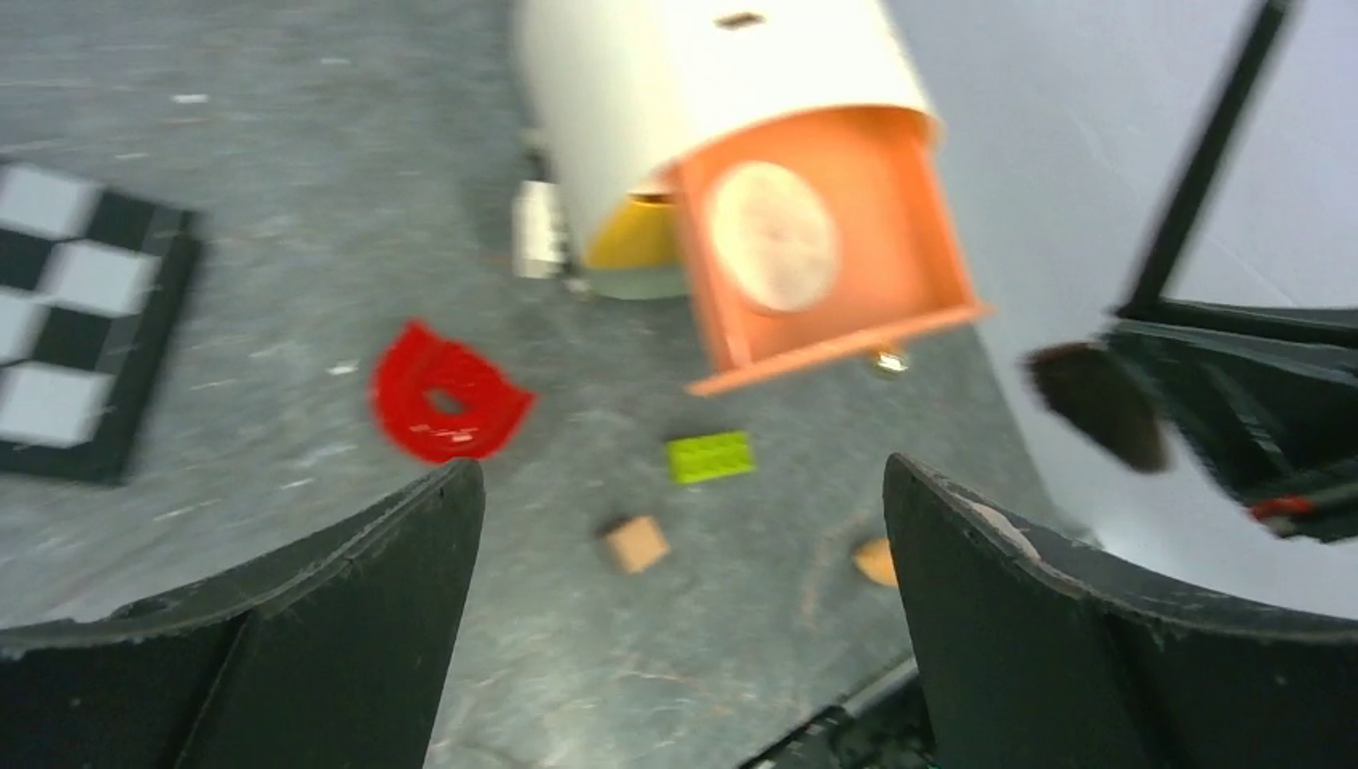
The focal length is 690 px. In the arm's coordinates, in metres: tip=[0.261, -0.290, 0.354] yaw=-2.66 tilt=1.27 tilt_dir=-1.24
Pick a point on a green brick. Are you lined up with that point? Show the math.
Green brick: pixel (710, 457)
Where the gripper would land if it went straight down: (443, 586)
Gap right in the picture: about 0.180 m
Gap up in the picture: about 0.099 m
Picture right, in the arm's axes = (cos(yaw), sin(yaw)) = (cos(-2.66), sin(-2.66)) = (-0.886, -0.463)
Picture up, in the arm's axes = (-sin(yaw), cos(yaw)) = (0.463, -0.886)
Move = gap right * picture right + gap up * picture up = 0.180 * (-0.886, -0.463) + 0.099 * (0.463, -0.886) = (-0.114, -0.171) m
Goal = tip + move = (0.261, -0.290) + (-0.114, -0.171) = (0.147, -0.461) m
Distance to move = sqrt((-0.114)^2 + (-0.171)^2) = 0.206 m
Lined up (within 0.02 m)? 0.206 >= 0.02, so no
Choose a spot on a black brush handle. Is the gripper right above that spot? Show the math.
Black brush handle: pixel (1205, 164)
Where the gripper would land if it went straight down: (443, 586)
Gap right in the picture: about 0.182 m
Gap up in the picture: about 0.118 m
Picture right, in the arm's axes = (cos(yaw), sin(yaw)) = (cos(-2.66), sin(-2.66)) = (-0.886, -0.463)
Picture up, in the arm's axes = (-sin(yaw), cos(yaw)) = (0.463, -0.886)
Move = gap right * picture right + gap up * picture up = 0.182 * (-0.886, -0.463) + 0.118 * (0.463, -0.886) = (-0.107, -0.189) m
Goal = tip + move = (0.261, -0.290) + (-0.107, -0.189) = (0.154, -0.479) m
Distance to move = sqrt((-0.107)^2 + (-0.189)^2) = 0.217 m
Lined up (within 0.02 m)? 0.217 >= 0.02, so no
